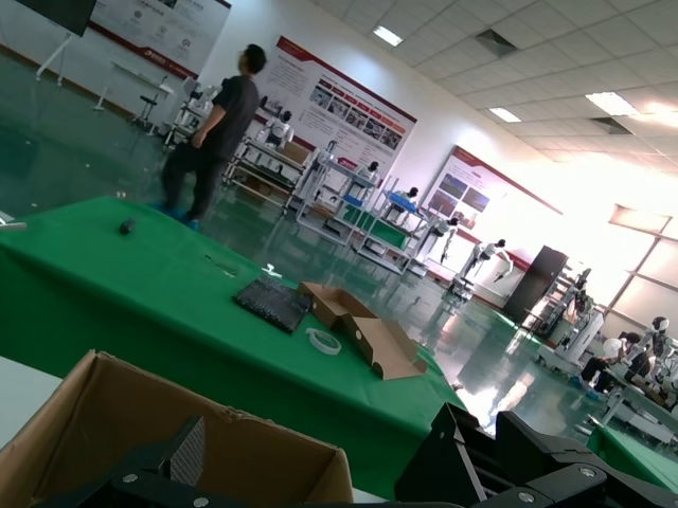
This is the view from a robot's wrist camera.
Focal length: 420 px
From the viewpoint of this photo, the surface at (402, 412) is 948 millimetres away.
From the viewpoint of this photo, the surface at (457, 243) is 7965 millimetres away.
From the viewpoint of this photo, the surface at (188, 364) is 823 millimetres away.
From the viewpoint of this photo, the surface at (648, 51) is 4061 millimetres away.
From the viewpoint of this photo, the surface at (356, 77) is 7422 millimetres away.
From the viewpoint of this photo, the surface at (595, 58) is 4622 millimetres away.
